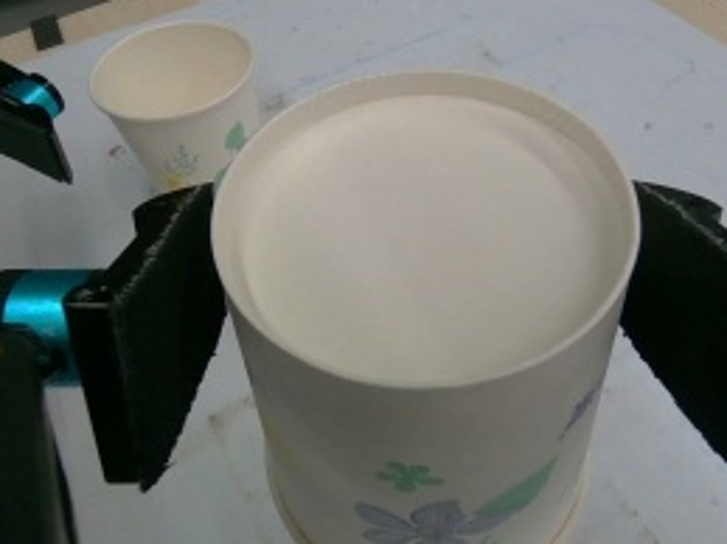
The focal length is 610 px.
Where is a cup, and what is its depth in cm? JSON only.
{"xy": [175, 74], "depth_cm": 29.3}
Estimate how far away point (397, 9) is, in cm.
42.9
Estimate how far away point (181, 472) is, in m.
0.238
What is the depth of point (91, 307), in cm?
7.2
